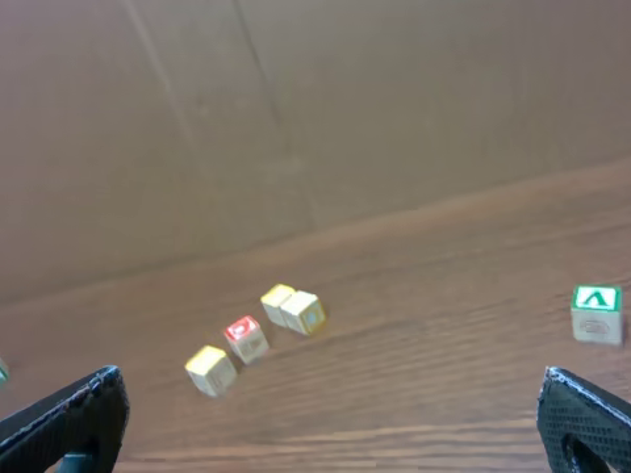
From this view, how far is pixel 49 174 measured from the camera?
0.72 metres

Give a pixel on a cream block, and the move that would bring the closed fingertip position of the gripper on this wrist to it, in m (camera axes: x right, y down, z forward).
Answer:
[303,313], offset (-0.015, 0.042, 0.331)

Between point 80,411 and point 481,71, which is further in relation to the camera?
point 481,71

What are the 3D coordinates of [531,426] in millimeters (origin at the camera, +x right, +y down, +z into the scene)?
(138, 121, 266)

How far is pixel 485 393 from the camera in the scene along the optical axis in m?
0.30

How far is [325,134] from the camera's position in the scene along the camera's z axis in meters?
0.60

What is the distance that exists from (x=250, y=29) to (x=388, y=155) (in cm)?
24.7

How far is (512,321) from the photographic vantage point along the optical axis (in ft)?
1.16

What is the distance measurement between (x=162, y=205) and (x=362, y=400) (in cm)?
49.7

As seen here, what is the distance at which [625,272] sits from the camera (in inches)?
13.91

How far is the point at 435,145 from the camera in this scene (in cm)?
57.7

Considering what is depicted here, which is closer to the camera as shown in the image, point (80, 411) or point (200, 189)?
point (80, 411)

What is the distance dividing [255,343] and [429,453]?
205mm

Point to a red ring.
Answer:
[245, 337]

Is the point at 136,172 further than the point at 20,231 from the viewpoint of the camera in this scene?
No

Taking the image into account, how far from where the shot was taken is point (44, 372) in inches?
21.87

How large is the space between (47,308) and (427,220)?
670 mm

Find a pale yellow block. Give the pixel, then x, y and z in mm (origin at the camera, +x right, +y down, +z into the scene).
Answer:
(212, 369), at (-94, 122, 392)

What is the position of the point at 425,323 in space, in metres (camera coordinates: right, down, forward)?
(0.101, 0.080, 0.387)

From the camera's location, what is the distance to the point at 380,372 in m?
0.35
